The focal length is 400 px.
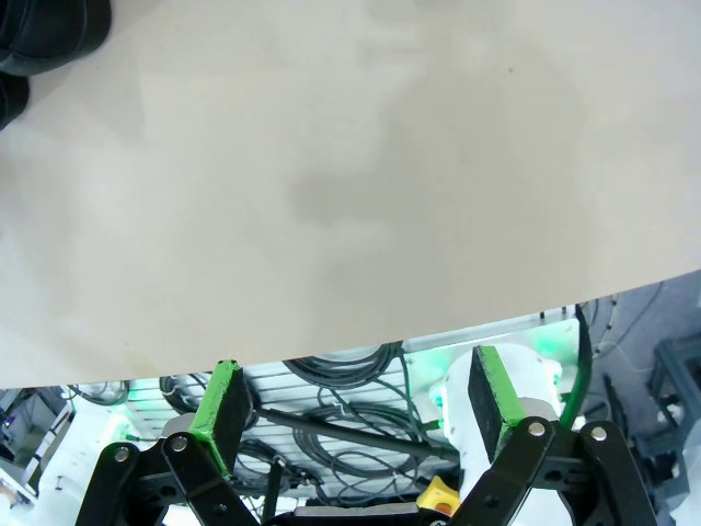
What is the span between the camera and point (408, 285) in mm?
291

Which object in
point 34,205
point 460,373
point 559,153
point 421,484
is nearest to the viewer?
point 559,153

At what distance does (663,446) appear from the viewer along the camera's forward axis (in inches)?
62.42

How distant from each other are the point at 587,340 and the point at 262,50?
1.660 feet

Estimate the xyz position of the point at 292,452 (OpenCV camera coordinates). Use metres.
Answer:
(-0.112, 0.338, 0.698)

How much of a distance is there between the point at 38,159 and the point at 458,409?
534 mm

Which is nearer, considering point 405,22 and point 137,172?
point 405,22

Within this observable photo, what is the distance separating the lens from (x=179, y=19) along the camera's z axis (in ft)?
0.67

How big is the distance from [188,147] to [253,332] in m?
0.17

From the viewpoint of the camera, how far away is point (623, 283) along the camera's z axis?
10.32 inches

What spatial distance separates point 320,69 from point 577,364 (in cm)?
48.8

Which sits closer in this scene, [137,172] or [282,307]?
[137,172]

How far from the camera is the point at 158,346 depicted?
37.2 cm

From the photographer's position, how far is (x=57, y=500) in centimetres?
50.9

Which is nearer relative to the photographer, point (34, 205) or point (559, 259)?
point (559, 259)

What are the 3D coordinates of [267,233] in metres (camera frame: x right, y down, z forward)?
(-0.061, -0.029, 0.283)

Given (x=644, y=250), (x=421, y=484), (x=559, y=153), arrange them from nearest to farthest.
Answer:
(x=559, y=153)
(x=644, y=250)
(x=421, y=484)

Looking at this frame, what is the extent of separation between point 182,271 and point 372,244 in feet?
0.53

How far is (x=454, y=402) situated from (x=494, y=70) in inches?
15.61

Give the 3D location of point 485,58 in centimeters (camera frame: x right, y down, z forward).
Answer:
(7.8, -12.5, 19.9)

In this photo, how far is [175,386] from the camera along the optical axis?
625mm

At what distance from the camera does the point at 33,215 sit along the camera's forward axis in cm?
30.3

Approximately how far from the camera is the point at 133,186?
0.900 feet
